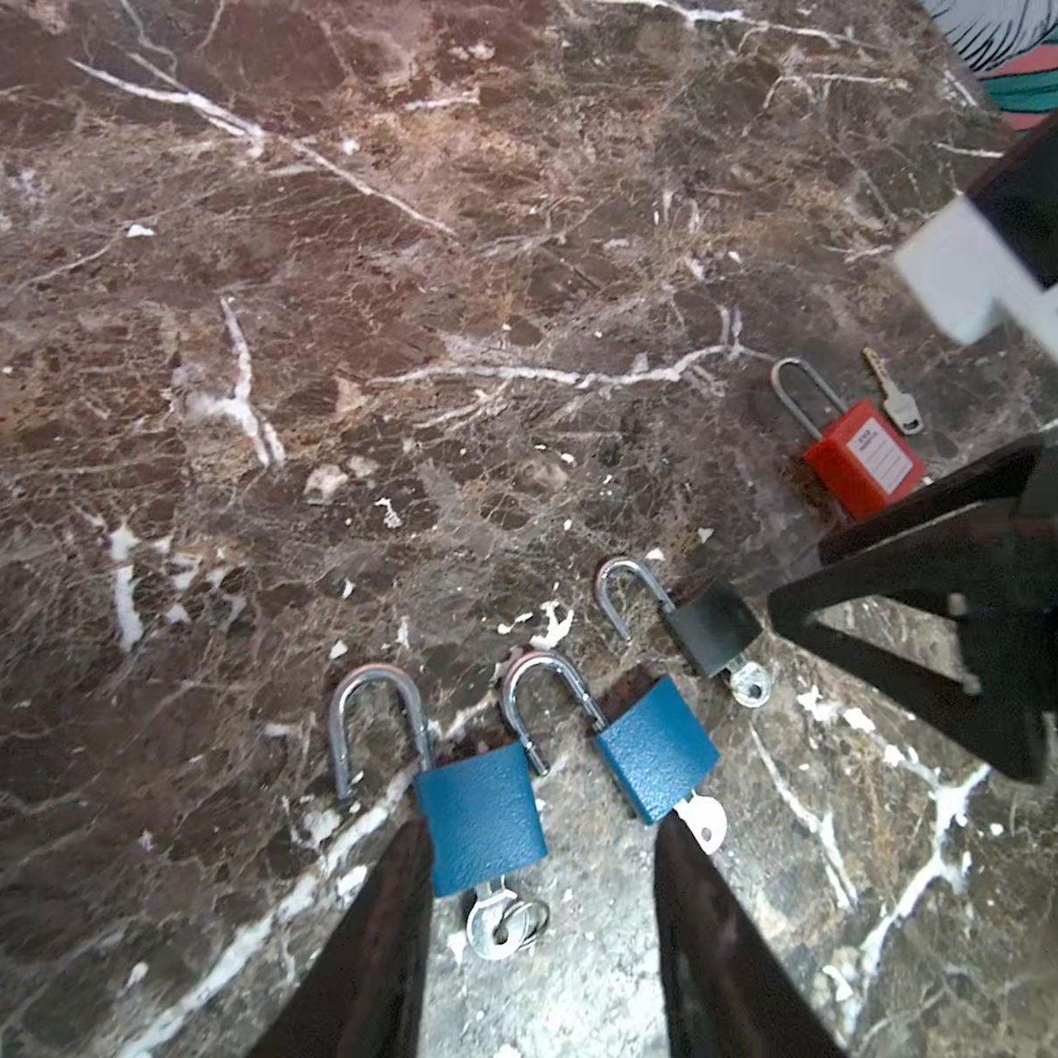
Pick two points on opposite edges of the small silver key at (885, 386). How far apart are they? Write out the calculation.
Physical span ~ 4.9 cm
Edges: (865, 357), (918, 431)
Span in the image = sqrt((918 - 865)**2 + (431 - 357)**2) = 91 px
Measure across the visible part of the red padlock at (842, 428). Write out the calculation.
Physical span ~ 4.2 cm
Edges: (805, 459), (871, 405)
Span in the image = sqrt((871 - 805)**2 + (459 - 405)**2) = 85 px
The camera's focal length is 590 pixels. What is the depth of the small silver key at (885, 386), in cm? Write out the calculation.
Distance from the camera = focal length * physical span / span in the image = 590 * 4.9 / 91 = 31.8 cm
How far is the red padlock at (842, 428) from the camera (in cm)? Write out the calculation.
Distance from the camera = focal length * physical span / span in the image = 590 * 4.2 / 85 = 29.2 cm
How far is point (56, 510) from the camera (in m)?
0.195
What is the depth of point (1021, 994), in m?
0.238
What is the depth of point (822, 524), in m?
0.290
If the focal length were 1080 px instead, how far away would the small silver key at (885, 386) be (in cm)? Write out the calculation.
Distance from the camera = focal length * physical span / span in the image = 1080 * 4.9 / 91 = 58.2 cm
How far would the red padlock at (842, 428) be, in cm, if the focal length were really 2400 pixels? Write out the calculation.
Distance from the camera = focal length * physical span / span in the image = 2400 * 4.2 / 85 = 118.6 cm
